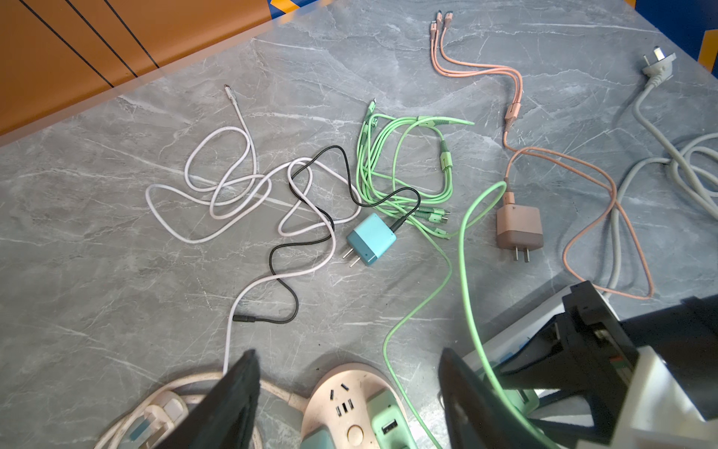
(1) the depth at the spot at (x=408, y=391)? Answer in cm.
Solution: Around 26.5 centimeters.
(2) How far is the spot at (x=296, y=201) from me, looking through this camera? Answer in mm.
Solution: Depth: 323 millimeters.
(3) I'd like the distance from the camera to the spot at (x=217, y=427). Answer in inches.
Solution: Roughly 2.5 inches from the viewpoint.
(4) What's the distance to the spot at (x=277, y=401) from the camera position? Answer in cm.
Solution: Its depth is about 26.1 centimeters.
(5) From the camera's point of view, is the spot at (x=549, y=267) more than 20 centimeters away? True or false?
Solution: True.
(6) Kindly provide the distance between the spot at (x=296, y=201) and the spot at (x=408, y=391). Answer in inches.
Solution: It's about 9.4 inches.
